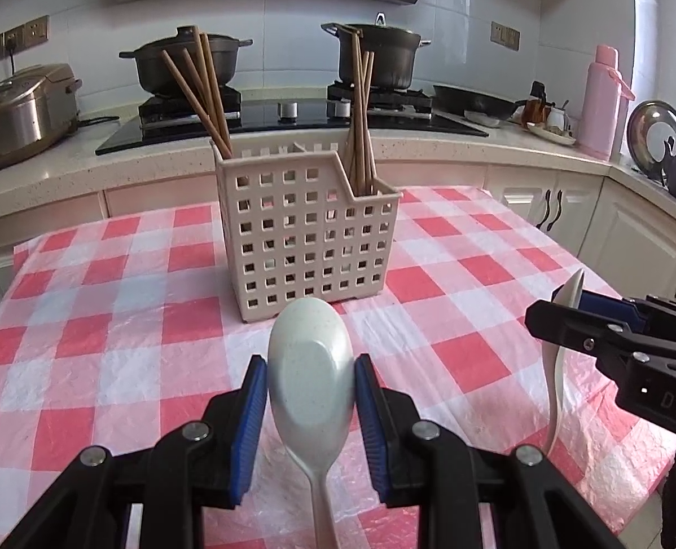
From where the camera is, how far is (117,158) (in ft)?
1.389

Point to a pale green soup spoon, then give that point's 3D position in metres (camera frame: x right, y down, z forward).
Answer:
[310,367], at (-0.009, 0.031, 0.112)

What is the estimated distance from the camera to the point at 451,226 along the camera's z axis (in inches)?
19.46

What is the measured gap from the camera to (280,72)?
3.090ft

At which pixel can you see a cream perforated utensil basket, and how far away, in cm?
[307,243], 27.8 cm

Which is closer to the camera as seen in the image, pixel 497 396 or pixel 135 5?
pixel 497 396

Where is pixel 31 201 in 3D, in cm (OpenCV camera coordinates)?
(-46.8, -11.7, 37.2)

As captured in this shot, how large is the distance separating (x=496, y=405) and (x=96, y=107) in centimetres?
116.9

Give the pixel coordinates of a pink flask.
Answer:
(606, 102)

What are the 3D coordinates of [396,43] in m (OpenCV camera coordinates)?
(0.144, -0.530, 0.665)

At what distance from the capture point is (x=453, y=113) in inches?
39.76

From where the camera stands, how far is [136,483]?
0.058 m

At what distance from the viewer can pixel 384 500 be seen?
6.8 centimetres

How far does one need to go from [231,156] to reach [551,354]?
263mm

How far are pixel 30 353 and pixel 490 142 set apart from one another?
0.821m

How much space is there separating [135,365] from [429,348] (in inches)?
9.80

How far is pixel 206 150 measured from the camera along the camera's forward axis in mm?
454

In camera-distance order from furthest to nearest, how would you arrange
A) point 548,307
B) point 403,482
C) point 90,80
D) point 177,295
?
1. point 90,80
2. point 177,295
3. point 548,307
4. point 403,482

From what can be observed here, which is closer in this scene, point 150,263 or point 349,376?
point 349,376

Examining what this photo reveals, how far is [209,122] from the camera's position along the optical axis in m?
0.246
